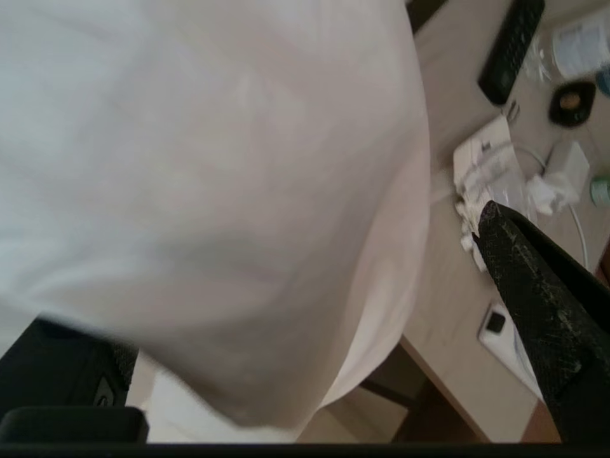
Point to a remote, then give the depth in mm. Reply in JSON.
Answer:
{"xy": [509, 51], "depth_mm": 509}

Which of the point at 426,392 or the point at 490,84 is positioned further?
the point at 426,392

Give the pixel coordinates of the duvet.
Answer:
[175, 158]

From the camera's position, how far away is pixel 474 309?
0.489 metres

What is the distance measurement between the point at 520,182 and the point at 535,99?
15.7cm

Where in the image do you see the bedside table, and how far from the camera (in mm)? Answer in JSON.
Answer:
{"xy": [462, 305], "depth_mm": 476}

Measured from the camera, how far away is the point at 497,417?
0.508 m

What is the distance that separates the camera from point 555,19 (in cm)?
54.7

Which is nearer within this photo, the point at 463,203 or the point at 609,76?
the point at 463,203

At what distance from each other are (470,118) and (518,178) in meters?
0.091

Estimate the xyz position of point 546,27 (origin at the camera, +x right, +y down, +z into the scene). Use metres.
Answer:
(0.317, -0.266, 0.544)

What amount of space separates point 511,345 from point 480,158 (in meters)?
0.225

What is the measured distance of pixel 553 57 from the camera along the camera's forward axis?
0.525 m

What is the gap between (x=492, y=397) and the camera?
1.649 feet

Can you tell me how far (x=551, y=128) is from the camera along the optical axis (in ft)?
1.933

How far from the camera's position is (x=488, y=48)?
20.31 inches

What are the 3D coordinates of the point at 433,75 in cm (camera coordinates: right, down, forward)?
(14.2, -17.1, 45.9)

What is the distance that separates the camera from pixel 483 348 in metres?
0.496

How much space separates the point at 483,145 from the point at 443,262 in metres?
0.146

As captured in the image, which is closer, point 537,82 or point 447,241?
point 447,241
